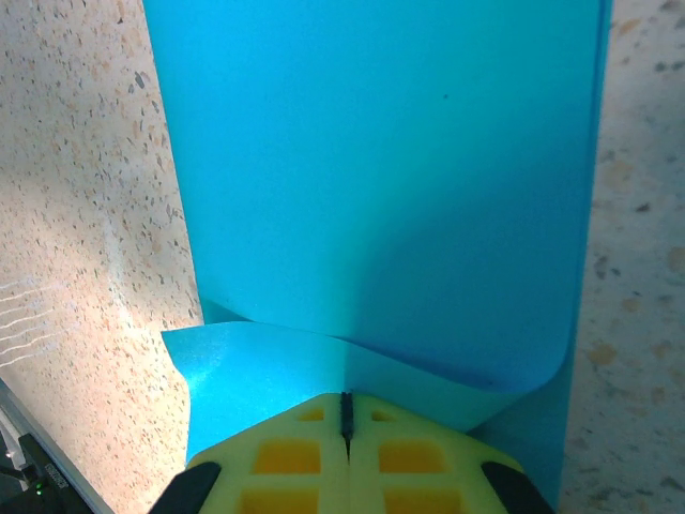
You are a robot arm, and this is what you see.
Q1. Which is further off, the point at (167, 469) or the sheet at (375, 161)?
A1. The point at (167, 469)

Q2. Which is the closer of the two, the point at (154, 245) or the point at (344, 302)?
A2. The point at (344, 302)

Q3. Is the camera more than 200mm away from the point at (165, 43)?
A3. No

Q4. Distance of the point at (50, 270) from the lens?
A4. Roughly 220mm

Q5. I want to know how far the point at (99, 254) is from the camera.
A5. Roughly 169mm

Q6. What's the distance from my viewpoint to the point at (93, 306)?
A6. Roughly 191mm

